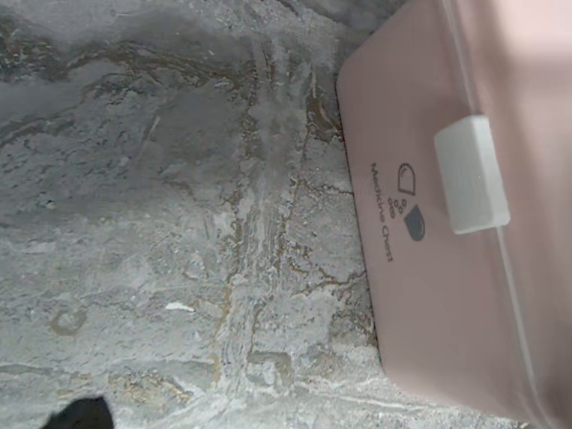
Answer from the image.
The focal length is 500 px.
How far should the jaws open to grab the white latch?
Around 27 mm.
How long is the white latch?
Around 46 mm.
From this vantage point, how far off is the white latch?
Around 221 mm.
